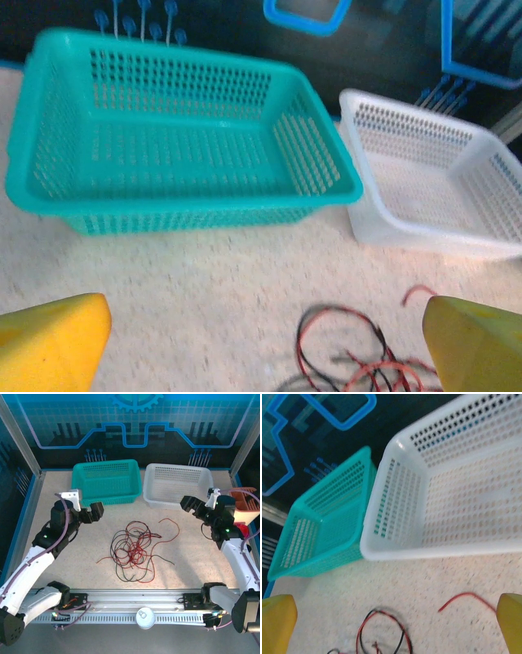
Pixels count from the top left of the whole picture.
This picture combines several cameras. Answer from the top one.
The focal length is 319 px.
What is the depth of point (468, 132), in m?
0.586
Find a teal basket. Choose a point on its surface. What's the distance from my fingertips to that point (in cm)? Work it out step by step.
Where the fingertips would meet: at (265, 312), depth: about 9.3 cm
Teal basket: at (187, 139), depth: about 47.3 cm
Forward = object depth - fingertip depth = 47.3 - 9.3 = 38.0 cm
Right of the fingertips: about -11.1 cm
Down from the fingertips: about -11.8 cm
Straight-line distance = sqrt(forward^2 + right^2 + down^2) = sqrt(38.0^2 + (-11.1)^2 + (-11.8)^2) = 41.3 cm
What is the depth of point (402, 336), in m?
0.397
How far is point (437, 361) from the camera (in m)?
0.087
